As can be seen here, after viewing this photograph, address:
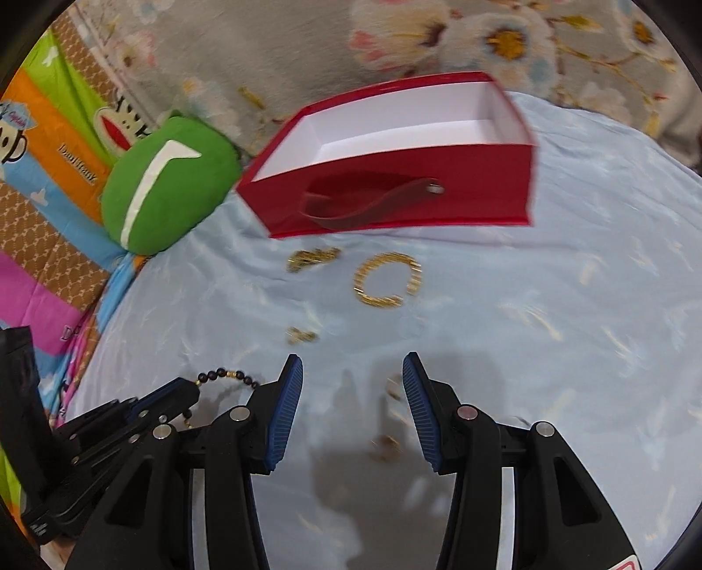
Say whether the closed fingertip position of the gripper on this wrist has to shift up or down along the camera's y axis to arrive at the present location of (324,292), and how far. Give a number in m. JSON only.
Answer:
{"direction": "up", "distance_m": 0.039}

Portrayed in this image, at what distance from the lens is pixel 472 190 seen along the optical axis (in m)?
0.220

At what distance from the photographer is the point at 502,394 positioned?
0.503 ft

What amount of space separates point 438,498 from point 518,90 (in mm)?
564

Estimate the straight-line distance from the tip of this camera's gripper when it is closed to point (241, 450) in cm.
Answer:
7.4

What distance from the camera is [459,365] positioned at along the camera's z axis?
0.177 m

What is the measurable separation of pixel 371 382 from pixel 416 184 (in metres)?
0.174

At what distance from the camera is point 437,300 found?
0.216 metres

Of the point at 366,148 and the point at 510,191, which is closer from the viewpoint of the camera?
the point at 510,191

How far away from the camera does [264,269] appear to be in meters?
0.312

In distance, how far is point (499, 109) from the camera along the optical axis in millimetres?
264

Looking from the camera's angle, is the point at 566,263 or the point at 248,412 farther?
the point at 566,263

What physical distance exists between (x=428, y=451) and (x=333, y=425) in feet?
0.396

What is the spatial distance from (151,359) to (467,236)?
1.365 ft

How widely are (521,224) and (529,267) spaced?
5.7 cm

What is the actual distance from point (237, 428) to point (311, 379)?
14.1 cm

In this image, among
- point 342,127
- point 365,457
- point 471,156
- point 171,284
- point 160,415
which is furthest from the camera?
point 342,127

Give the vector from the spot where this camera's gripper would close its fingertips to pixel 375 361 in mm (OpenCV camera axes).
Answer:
(16, 14, 72)

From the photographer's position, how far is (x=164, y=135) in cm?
43.1

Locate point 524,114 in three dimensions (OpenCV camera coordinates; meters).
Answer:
(0.272, -0.287, 0.296)

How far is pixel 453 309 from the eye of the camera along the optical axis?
20.6 cm

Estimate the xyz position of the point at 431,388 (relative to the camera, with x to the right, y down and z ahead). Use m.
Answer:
(0.029, 0.034, 0.092)

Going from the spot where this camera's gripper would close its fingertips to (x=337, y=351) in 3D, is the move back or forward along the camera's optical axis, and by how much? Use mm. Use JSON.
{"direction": "forward", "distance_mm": 87}

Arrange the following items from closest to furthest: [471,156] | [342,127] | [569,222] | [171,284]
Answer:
1. [471,156]
2. [569,222]
3. [171,284]
4. [342,127]

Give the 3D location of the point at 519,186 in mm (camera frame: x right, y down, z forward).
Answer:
(150, -98, 198)

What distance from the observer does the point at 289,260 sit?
0.308m

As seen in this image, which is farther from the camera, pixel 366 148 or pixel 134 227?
pixel 134 227
